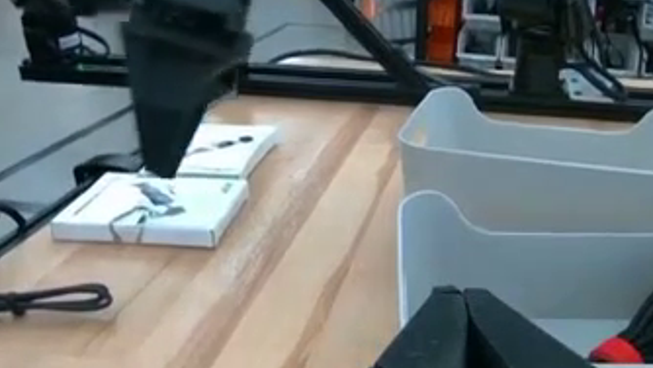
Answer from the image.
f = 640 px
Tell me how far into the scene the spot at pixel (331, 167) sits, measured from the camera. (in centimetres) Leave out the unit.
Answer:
55.5
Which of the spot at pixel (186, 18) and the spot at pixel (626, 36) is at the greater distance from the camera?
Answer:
spot at pixel (626, 36)
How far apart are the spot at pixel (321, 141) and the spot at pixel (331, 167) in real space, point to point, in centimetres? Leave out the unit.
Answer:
5.9
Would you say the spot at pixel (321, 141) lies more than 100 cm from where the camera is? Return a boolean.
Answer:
False
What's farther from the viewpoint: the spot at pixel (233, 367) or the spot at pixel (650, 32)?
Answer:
spot at pixel (650, 32)
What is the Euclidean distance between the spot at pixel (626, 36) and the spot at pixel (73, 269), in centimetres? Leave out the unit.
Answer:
196.2
